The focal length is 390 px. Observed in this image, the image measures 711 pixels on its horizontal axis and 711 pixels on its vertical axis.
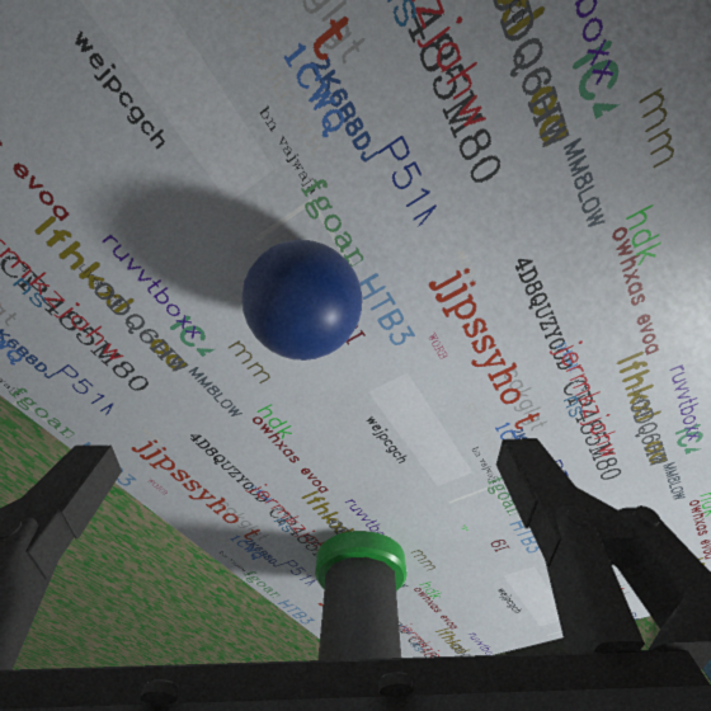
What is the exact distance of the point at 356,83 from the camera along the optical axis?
195 mm

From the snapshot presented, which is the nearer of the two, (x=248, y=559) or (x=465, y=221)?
(x=465, y=221)

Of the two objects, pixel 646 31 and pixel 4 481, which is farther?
pixel 4 481

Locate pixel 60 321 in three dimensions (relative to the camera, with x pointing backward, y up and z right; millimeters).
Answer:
(-266, 23, -202)

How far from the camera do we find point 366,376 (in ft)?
0.932

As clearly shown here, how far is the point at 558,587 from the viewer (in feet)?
0.268

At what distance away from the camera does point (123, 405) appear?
301 mm

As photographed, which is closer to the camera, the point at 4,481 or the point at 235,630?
the point at 4,481

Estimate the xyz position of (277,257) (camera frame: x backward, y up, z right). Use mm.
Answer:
(-193, 49, -39)

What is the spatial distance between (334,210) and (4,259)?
21.1 centimetres

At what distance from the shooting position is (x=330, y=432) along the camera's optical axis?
0.312 meters

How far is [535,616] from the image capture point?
446 mm

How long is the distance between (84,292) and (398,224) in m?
0.207

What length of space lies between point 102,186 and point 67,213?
3.0 centimetres

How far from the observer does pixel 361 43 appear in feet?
0.615

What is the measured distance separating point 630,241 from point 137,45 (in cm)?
28.6

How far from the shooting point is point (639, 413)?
297 millimetres
